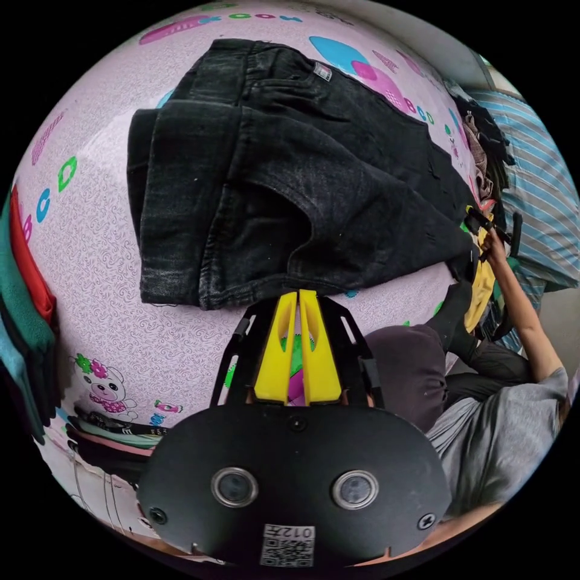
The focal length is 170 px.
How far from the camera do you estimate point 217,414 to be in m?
0.048

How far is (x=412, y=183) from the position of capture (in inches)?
8.70

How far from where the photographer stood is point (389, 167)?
0.628 ft

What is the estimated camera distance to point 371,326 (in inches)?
11.59

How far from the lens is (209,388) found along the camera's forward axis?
0.693 feet

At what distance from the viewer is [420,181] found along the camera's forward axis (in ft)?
0.739

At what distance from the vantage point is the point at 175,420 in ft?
0.695

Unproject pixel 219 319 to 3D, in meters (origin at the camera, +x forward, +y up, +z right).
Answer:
(0.182, -0.027, -0.083)

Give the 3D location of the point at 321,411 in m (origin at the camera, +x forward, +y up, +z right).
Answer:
(0.050, -0.039, 0.010)

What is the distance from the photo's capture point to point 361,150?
16.5cm

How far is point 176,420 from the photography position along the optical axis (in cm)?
21.2
